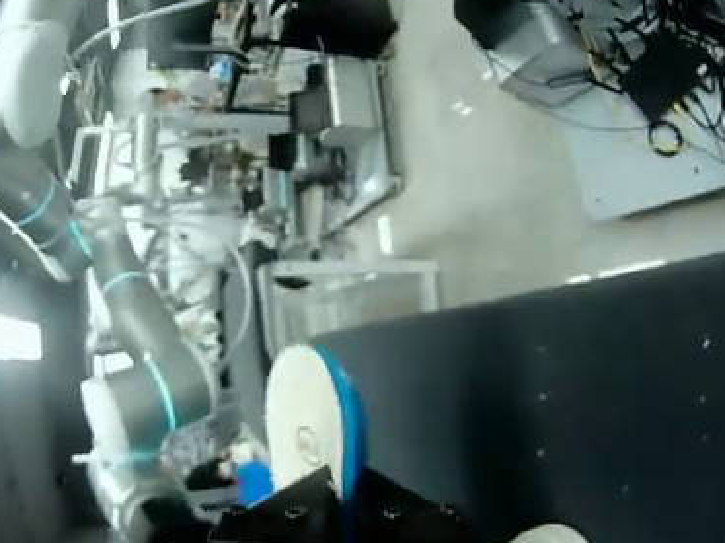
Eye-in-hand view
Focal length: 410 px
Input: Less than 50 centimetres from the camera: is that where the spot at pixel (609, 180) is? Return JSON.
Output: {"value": false}
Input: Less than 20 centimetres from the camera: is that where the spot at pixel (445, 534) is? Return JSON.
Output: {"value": true}
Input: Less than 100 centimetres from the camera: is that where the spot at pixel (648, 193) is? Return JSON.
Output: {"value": true}
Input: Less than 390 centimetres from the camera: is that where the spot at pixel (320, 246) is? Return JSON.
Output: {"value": true}
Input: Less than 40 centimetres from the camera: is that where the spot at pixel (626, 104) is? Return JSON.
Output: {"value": false}
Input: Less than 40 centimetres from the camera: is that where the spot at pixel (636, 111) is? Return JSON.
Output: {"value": false}
